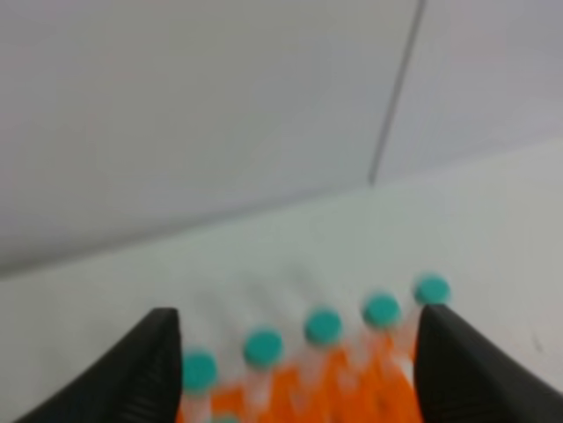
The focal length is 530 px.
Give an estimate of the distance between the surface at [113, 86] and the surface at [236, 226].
178mm
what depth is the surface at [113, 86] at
391mm
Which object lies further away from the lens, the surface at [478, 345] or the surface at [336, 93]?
the surface at [336, 93]
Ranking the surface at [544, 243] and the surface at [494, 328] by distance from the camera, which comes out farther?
the surface at [544, 243]
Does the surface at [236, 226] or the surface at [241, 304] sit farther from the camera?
the surface at [236, 226]
